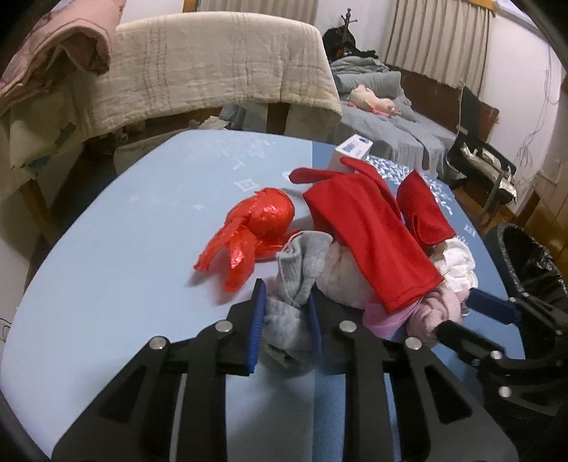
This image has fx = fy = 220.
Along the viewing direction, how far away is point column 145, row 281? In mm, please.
approximately 143 mm
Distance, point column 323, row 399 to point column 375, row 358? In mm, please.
approximately 73 mm
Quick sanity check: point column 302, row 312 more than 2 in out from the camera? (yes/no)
yes
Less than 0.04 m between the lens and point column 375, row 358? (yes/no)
no
